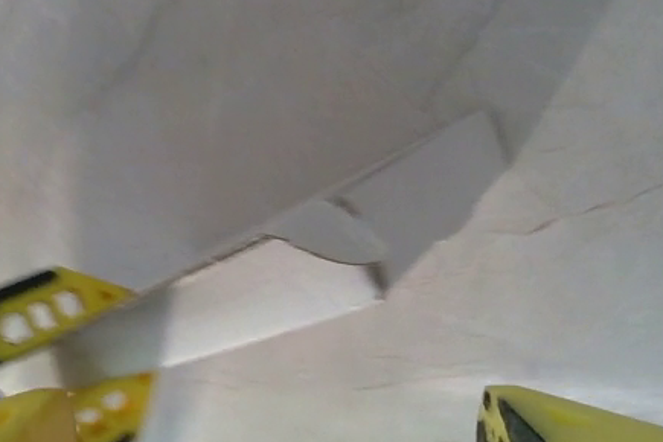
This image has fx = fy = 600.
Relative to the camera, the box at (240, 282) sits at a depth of seventeen centimetres.
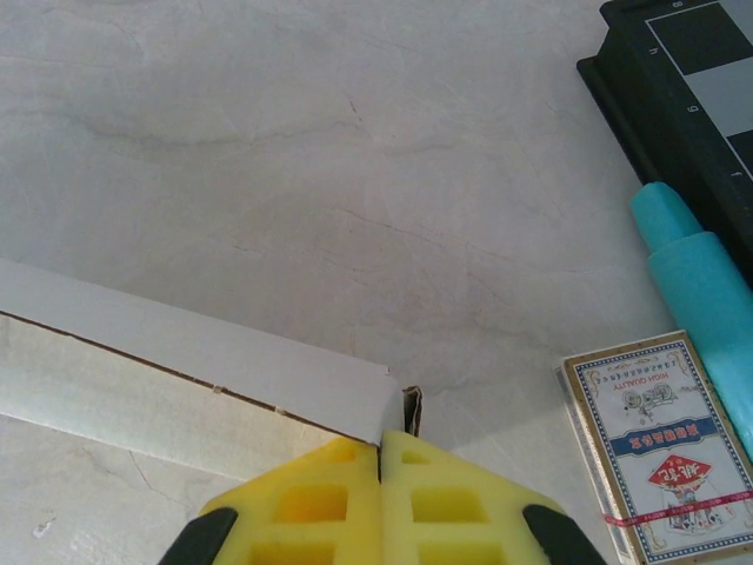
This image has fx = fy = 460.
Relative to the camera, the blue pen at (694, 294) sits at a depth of twenty-one centimetres.
